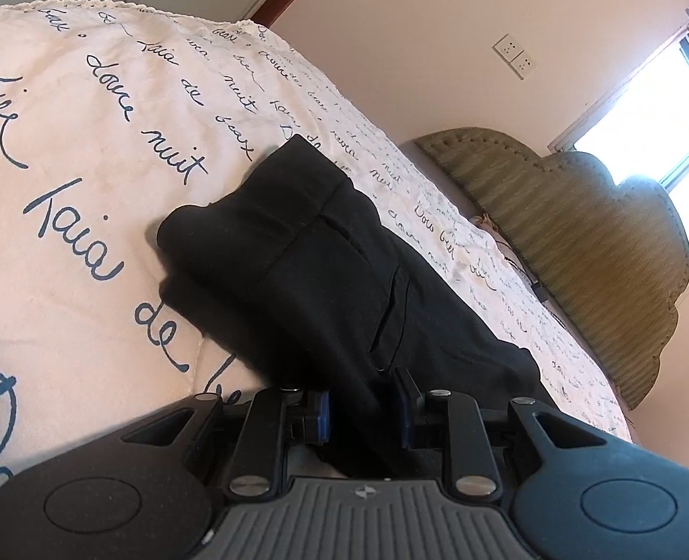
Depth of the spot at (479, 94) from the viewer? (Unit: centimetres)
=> 122.7 cm
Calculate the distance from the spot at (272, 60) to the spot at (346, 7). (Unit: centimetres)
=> 105.3 cm
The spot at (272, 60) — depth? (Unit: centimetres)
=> 37.4 cm
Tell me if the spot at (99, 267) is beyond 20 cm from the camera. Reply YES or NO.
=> NO
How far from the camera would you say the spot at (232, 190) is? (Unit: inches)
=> 6.4 in
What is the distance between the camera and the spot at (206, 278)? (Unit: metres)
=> 0.114 m
